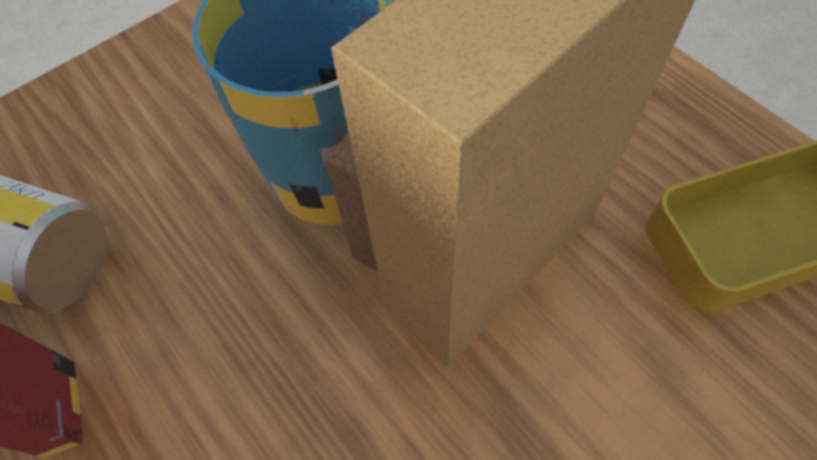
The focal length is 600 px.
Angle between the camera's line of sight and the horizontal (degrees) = 61°
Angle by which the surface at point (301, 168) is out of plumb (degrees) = 3°
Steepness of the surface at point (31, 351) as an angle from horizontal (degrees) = 90°
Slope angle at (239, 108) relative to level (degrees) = 89°
